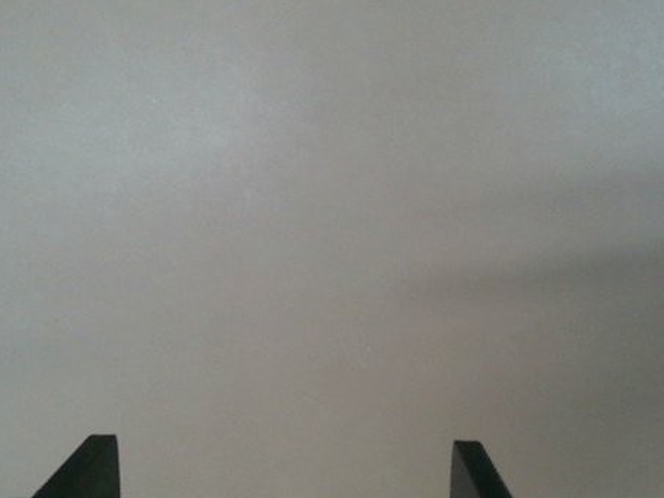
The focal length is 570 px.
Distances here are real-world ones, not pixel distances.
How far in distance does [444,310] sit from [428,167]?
0.497 ft

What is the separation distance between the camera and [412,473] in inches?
24.91

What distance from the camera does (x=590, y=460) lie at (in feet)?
2.033

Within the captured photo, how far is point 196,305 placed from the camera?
2.017 feet

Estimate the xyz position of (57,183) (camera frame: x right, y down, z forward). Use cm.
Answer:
(-29.5, -7.1, 60.1)

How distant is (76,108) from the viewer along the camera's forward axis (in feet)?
1.929

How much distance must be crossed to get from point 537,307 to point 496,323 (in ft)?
0.149

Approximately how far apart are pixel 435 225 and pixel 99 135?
0.364 metres

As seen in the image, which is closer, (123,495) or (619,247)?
(619,247)

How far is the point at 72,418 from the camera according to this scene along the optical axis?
643 mm

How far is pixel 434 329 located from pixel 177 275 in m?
0.283

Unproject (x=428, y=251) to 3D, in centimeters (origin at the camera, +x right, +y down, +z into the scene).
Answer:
(10.0, 0.3, 59.4)

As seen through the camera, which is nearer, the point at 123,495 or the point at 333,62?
the point at 333,62

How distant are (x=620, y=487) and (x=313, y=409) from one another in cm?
35.1

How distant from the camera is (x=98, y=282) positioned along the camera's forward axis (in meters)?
0.616

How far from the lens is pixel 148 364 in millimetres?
628

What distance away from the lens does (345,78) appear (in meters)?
0.571

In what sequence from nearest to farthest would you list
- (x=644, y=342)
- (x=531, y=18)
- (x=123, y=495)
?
(x=531, y=18)
(x=644, y=342)
(x=123, y=495)

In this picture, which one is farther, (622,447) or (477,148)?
(622,447)

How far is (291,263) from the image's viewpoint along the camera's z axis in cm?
60.2

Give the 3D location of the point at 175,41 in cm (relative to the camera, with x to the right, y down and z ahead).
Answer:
(-15.9, -21.0, 57.3)

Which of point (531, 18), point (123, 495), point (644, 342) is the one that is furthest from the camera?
point (123, 495)

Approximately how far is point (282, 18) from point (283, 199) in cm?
18.0
